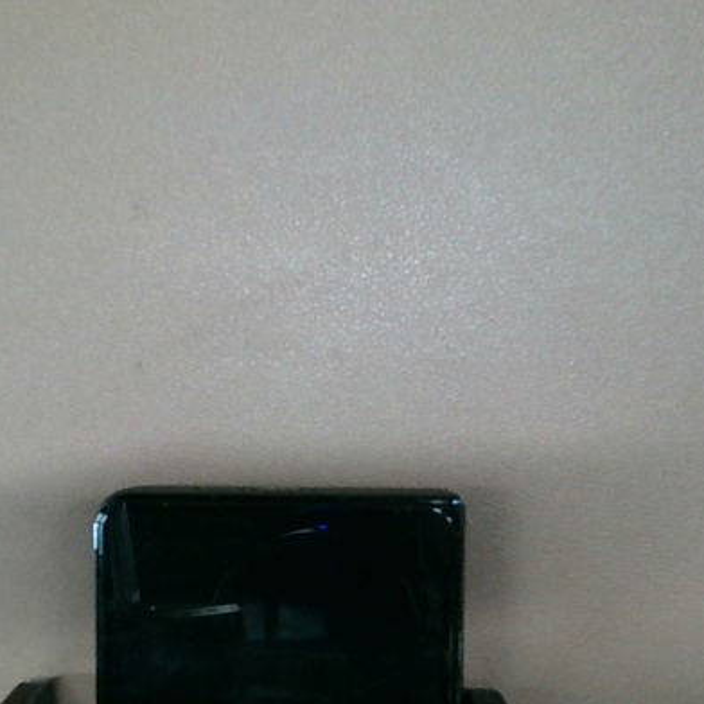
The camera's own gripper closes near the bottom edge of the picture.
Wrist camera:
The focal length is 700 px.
jaw tip to the black slab phone @ (x=284, y=647) distance (mm): 42
